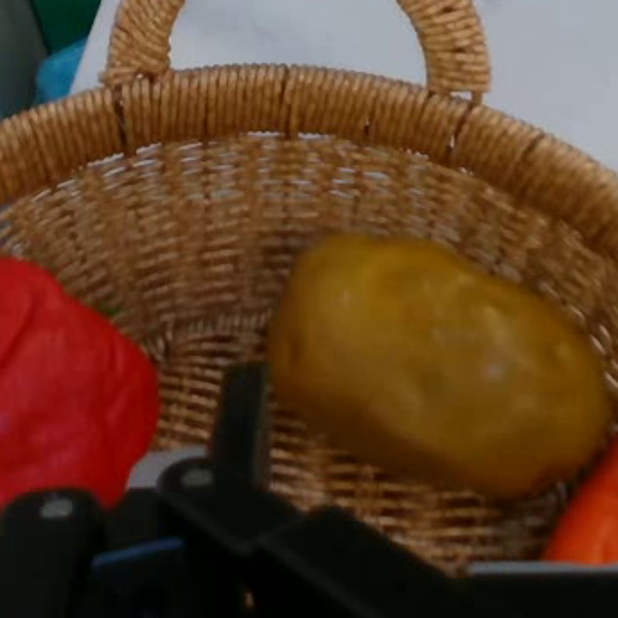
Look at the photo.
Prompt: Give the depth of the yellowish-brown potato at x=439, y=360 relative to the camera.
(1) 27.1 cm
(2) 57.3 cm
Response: (1) 27.1 cm

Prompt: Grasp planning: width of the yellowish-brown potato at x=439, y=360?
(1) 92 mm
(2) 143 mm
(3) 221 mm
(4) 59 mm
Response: (4) 59 mm

